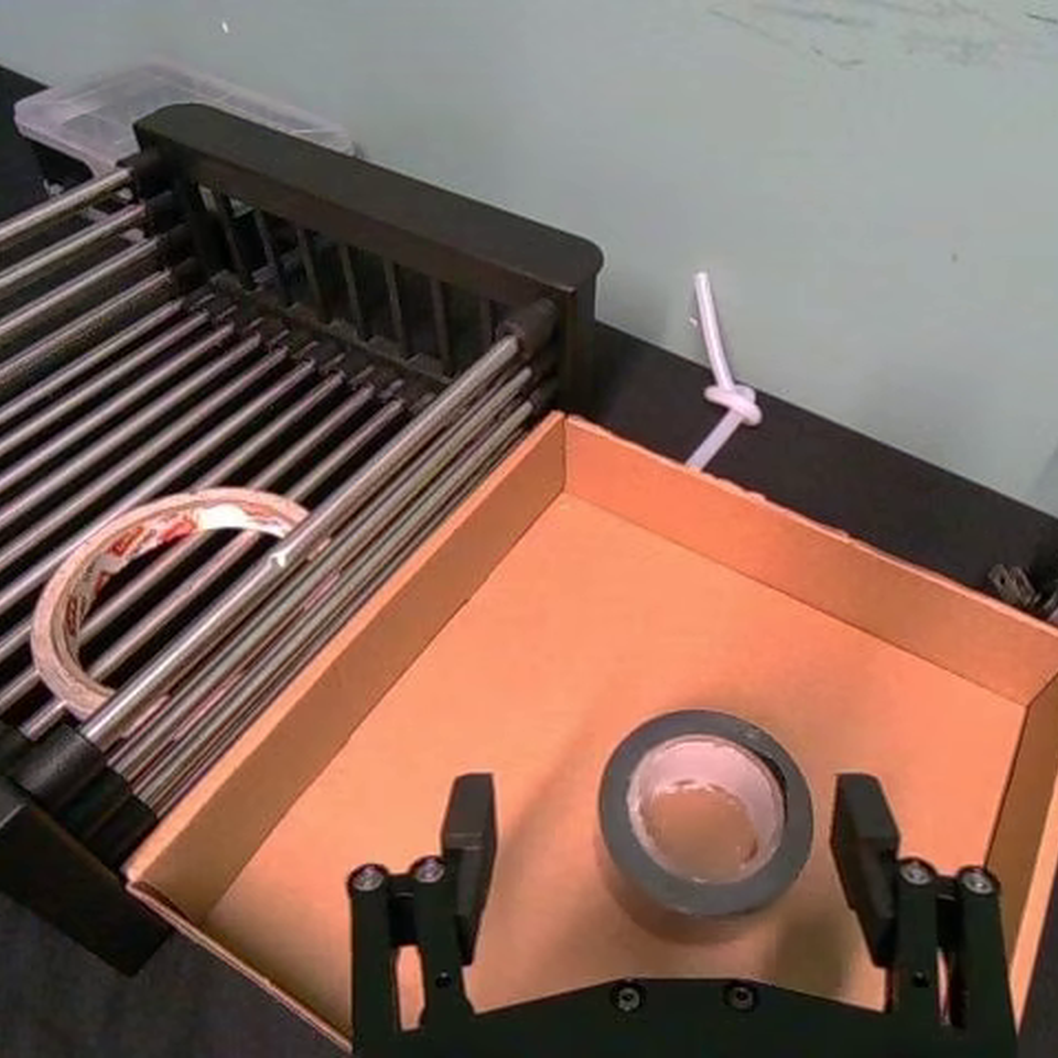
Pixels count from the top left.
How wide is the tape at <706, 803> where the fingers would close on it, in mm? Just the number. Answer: 58
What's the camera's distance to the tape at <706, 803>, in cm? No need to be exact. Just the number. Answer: 27
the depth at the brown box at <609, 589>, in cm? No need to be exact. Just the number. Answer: 32
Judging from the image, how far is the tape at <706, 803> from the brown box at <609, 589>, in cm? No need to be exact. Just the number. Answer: 9
